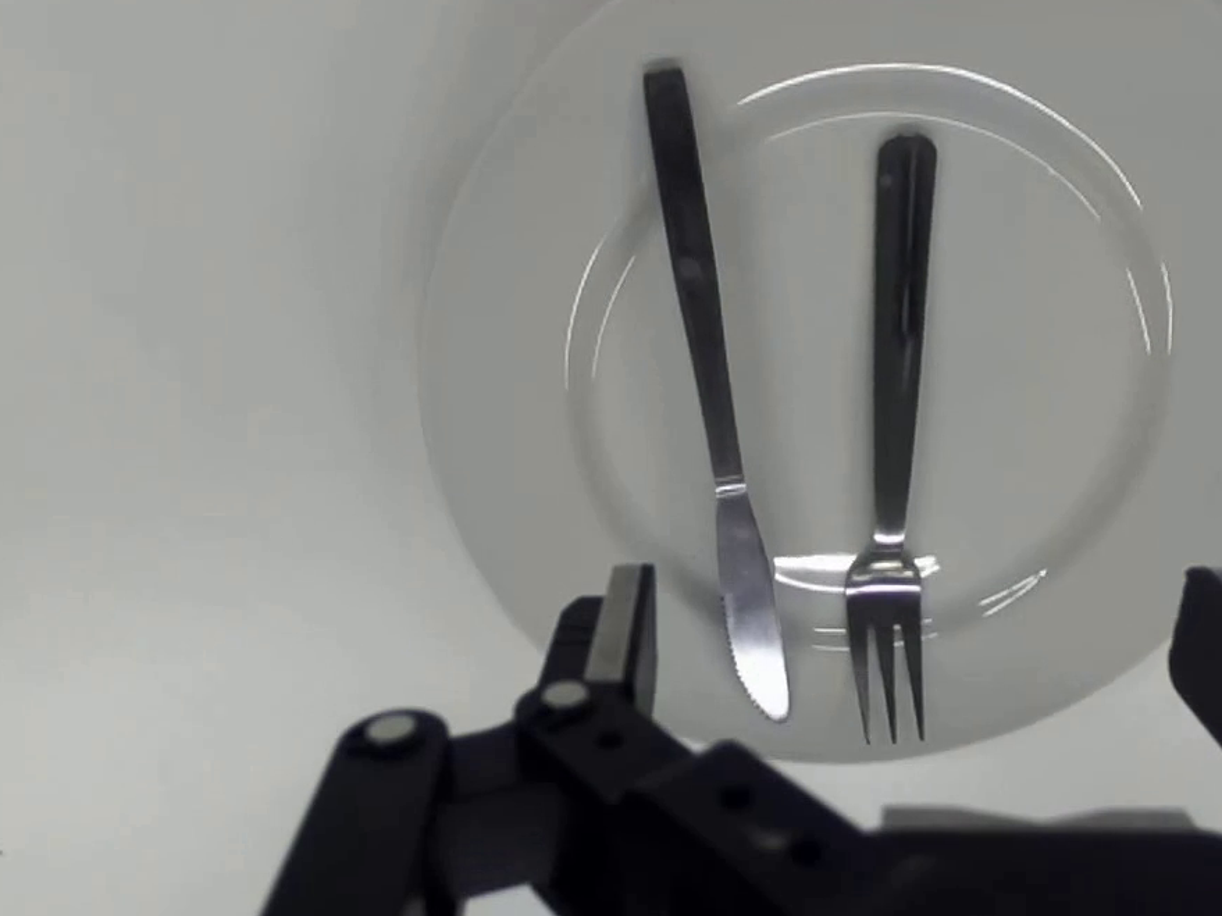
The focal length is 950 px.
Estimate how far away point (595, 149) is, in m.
0.252
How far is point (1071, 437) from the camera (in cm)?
30.0
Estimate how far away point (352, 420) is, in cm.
29.5
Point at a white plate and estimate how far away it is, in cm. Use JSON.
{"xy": [1043, 413], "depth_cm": 29.7}
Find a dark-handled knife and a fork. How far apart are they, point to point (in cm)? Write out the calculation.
Dark-handled knife: at (693, 260), depth: about 25.4 cm
Fork: at (900, 288), depth: about 27.4 cm
Difference across the image: about 5.9 cm
Depth difference = 27.4 - 25.4 = 2.0 cm
Straight-line distance = sqrt(difference across the image^2 + depth difference^2) = sqrt(5.9^2 + 2.0^2) = 6.2 cm
